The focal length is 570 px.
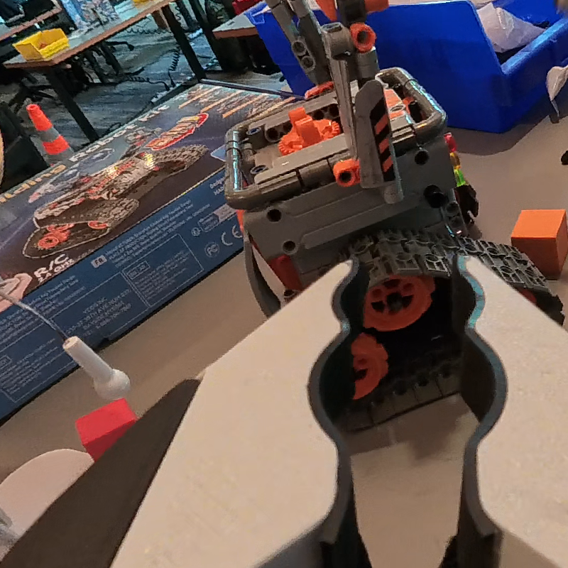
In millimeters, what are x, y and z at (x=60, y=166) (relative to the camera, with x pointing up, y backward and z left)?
(99, -573, 186)

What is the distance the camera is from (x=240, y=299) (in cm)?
40.0

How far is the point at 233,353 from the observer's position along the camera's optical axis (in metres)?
0.103

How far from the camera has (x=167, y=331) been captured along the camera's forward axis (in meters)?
0.407

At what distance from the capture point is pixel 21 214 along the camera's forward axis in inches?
20.09

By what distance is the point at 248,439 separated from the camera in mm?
84

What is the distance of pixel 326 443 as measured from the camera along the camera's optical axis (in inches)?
3.17

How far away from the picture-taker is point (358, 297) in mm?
126

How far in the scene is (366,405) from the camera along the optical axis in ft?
0.899

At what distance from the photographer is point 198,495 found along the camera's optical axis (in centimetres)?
7.7

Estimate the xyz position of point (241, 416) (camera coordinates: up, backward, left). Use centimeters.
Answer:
(-2.0, -8.9, 0.5)

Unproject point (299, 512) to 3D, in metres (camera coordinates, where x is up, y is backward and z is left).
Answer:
(-0.029, -0.071, -0.003)
